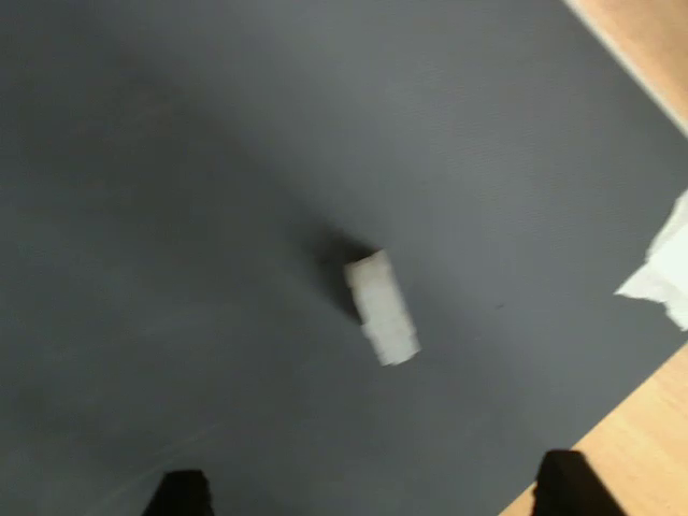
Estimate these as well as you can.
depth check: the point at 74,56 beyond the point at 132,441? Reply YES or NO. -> NO
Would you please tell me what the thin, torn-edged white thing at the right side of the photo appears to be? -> It appears to be a piece of white paper or tissue.
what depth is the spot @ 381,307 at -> Around 18 centimeters
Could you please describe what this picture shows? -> A small, pale, blocky object lies on a dark grey surface, with a torn-looking white piece at the right edge, light wood at the right corners, and two dark gripper tips at the bottom.
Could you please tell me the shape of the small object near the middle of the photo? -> Roughly a rectangular block
